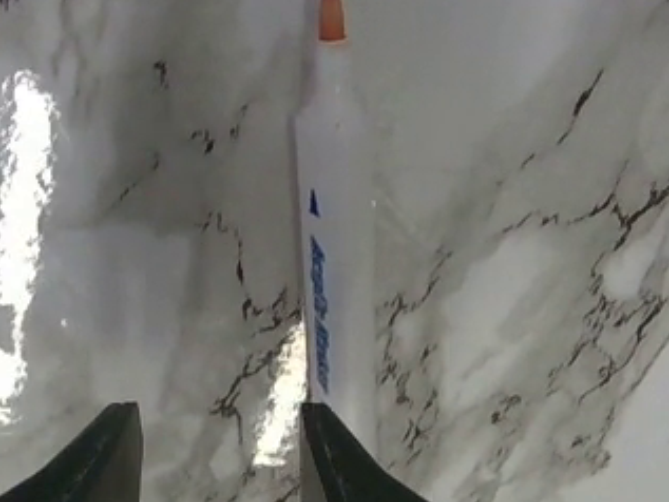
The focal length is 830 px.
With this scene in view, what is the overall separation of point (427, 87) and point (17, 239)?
7.7cm

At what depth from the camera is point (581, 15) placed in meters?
0.143

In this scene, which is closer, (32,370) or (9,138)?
(9,138)

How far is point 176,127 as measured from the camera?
141 mm

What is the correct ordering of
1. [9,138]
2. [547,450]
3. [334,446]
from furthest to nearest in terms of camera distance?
[547,450] > [9,138] > [334,446]

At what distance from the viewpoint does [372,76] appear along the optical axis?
142 mm

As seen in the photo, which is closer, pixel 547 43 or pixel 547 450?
pixel 547 43

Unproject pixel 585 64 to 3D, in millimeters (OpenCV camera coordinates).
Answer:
(42, -31, 147)

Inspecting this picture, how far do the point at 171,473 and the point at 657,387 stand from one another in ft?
0.349

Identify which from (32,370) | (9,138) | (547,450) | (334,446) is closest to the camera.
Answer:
(334,446)

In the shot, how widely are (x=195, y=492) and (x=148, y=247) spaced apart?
6.1cm

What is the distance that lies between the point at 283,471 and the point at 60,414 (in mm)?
50

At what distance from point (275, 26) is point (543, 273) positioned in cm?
7.1

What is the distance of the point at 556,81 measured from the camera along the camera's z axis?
0.147 meters

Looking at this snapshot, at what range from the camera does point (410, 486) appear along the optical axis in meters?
0.187

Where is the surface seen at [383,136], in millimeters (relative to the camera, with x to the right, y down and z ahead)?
(8, -20, 147)

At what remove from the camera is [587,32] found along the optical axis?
14.4 cm

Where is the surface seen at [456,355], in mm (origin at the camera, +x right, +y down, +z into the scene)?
(25, 22, 171)

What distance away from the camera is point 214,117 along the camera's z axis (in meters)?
0.141

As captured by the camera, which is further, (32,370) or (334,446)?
(32,370)

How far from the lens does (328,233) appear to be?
0.506 ft

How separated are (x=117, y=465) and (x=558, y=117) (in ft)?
0.312

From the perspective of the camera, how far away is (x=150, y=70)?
13.6 centimetres
